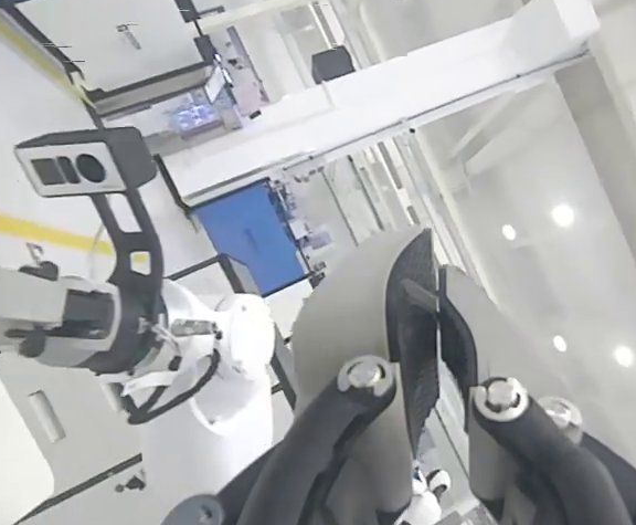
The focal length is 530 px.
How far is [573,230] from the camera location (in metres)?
3.22

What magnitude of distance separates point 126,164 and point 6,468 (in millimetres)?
457

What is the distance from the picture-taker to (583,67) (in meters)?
2.66

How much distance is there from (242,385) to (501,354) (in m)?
0.39

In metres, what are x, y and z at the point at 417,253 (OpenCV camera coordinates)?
(0.023, -0.002, 0.118)

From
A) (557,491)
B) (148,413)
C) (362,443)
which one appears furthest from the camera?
(148,413)

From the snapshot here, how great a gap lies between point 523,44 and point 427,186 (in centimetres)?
207.5

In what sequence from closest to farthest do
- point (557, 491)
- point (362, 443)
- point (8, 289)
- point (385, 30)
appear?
point (557, 491), point (362, 443), point (8, 289), point (385, 30)

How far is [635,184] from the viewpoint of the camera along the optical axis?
2628 mm

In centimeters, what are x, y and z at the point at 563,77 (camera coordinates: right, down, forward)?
(144.2, -110.1, 284.4)

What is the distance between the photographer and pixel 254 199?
12.269 feet

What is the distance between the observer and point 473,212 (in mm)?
4469

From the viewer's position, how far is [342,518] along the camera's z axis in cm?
8.8

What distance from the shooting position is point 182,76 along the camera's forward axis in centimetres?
353.0

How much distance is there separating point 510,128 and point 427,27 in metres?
0.96

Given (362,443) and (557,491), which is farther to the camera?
(362,443)

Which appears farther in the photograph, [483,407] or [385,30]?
[385,30]

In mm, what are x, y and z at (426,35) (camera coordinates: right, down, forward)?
(787, -1665, 3702)

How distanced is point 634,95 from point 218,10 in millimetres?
3072

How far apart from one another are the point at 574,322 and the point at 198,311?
381.4cm

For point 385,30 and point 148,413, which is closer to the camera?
point 148,413

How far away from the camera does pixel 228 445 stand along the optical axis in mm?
460

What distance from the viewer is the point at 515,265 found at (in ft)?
13.47
